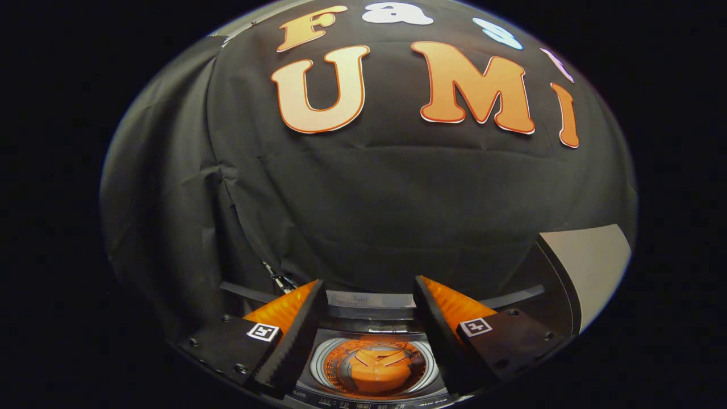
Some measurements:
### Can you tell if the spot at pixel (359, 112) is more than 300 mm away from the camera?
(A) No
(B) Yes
B

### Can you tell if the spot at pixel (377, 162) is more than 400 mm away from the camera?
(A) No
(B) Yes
B

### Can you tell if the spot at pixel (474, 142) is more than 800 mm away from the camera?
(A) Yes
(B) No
B

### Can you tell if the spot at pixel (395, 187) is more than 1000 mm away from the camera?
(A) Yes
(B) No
B

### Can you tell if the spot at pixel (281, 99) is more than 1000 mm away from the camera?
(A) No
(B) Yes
A

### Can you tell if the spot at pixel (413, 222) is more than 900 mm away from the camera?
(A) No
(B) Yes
A

